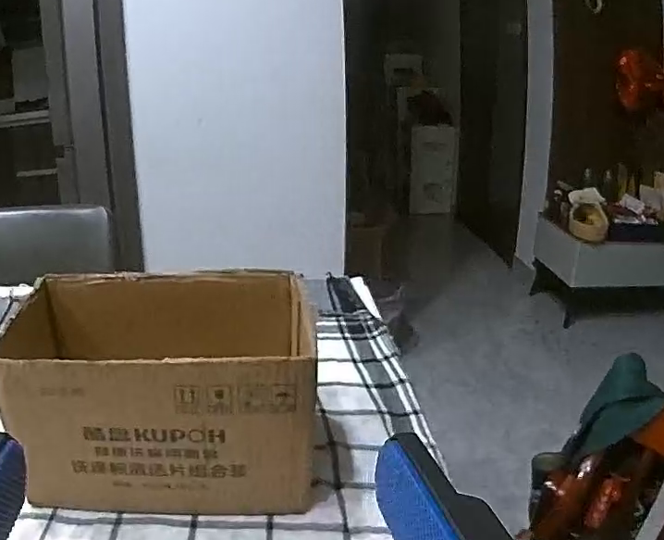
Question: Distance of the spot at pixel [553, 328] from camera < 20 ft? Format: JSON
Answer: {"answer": true}

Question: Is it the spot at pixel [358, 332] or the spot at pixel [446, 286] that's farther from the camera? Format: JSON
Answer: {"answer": "spot at pixel [446, 286]"}

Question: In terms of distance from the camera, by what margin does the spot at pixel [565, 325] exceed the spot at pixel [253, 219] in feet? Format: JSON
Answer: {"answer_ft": 2.5}

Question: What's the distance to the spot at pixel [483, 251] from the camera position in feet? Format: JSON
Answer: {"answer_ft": 10.6}

